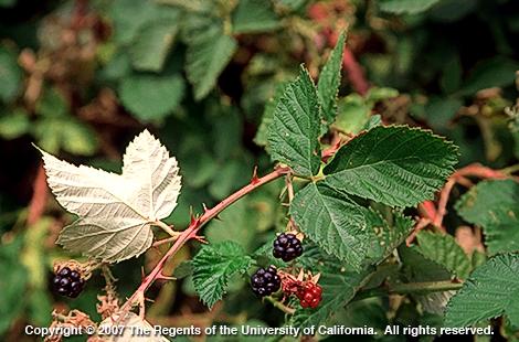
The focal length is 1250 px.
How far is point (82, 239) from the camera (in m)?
0.594
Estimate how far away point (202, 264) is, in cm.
60.6
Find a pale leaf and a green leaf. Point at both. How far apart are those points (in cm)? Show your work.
Pale leaf: pixel (116, 200), depth ≈ 59.6 cm
Green leaf: pixel (392, 166), depth ≈ 59.8 cm
Difference across the image ≈ 13.3 cm
Depth difference = 59.8 - 59.6 = 0.2 cm
Straight-line distance = sqrt(difference across the image^2 + depth difference^2) = sqrt(13.3^2 + 0.2^2) = 13.3 cm
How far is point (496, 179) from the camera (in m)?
0.735
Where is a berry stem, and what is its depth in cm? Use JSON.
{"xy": [194, 230], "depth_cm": 59.6}
